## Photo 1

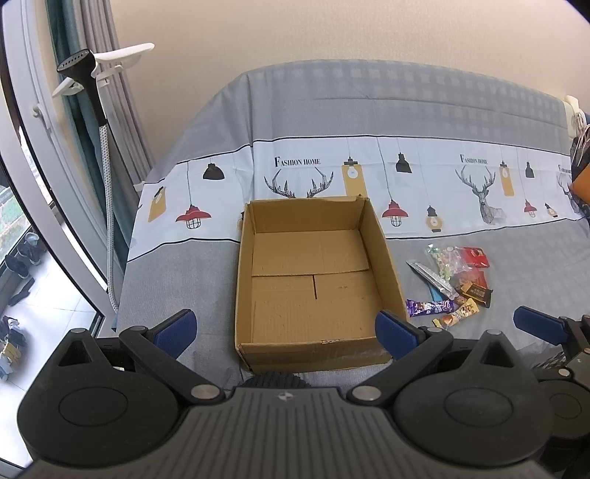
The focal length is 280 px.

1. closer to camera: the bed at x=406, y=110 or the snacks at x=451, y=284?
Looks like the snacks.
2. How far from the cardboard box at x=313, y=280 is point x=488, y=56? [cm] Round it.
I get 110 cm.
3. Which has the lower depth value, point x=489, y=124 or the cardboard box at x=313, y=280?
The cardboard box at x=313, y=280 is in front.
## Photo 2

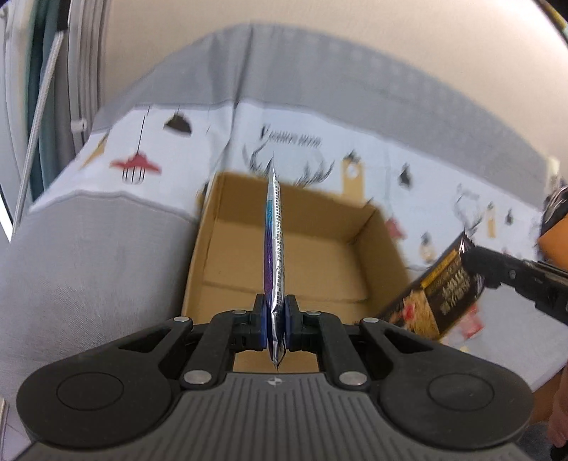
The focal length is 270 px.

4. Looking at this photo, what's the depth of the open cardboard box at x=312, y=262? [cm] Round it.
I'd estimate 44 cm.
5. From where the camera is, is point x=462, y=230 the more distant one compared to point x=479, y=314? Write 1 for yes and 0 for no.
1
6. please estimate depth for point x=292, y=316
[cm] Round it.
Roughly 11 cm.
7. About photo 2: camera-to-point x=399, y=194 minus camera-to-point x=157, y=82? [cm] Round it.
Point x=399, y=194 is farther by 14 cm.
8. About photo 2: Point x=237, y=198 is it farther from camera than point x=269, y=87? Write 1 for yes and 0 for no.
0
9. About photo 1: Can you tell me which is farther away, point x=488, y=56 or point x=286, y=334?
Point x=488, y=56 is further away.
